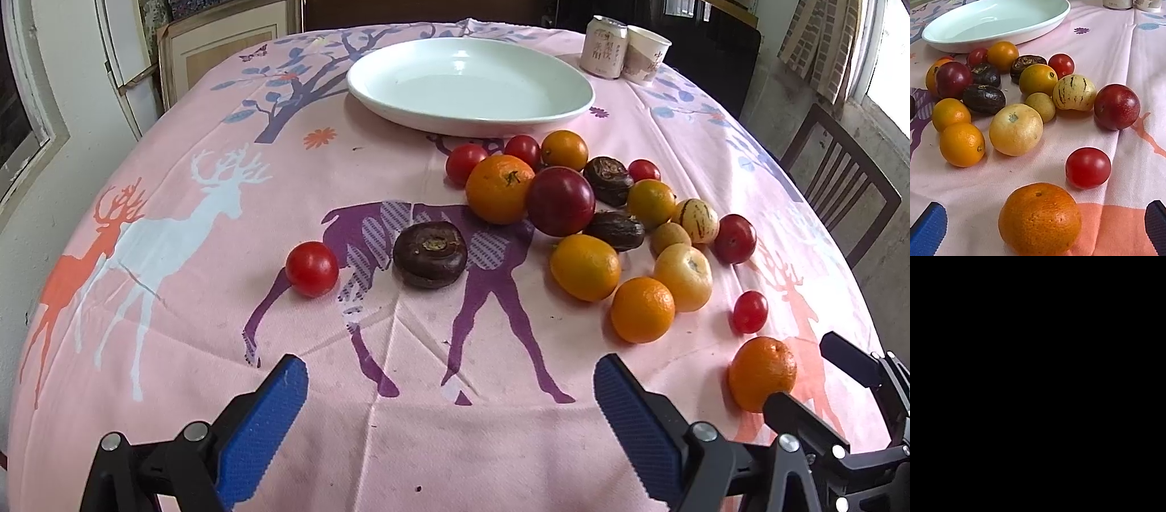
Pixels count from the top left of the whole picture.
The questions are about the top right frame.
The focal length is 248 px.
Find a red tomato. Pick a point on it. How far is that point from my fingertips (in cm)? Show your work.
Where the fingertips would meet: pixel (1049, 202), depth ≈ 12.9 cm
Red tomato: pixel (1087, 168), depth ≈ 16.0 cm
Forward = object depth − fingertip depth = 16.0 − 12.9 = 3.1 cm
Right of the fingertips ≈ 2.6 cm
Down from the fingertips ≈ -1.4 cm
Distance = √(forward² + right² + down²) = √(3.1² + 2.6² + (-1.4)²) = 4.3 cm
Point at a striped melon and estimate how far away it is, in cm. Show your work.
Location: (1074, 93)
Opposite edges: (1052, 91), (1096, 93)
Size in pixels = √((1096 − 1052)² + (93 − 91)²) = 44 px
Physical size ≈ 3.9 cm
Distance from the camera = focal length × physical size / size in pixels = 248 × 3.9 / 44 = 22.0 cm
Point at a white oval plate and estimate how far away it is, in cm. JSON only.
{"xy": [997, 21], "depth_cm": 42.2}
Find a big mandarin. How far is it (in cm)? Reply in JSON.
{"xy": [1040, 220], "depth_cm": 11.7}
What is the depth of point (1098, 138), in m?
0.204
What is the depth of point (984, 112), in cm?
24.0
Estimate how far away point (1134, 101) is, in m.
0.191
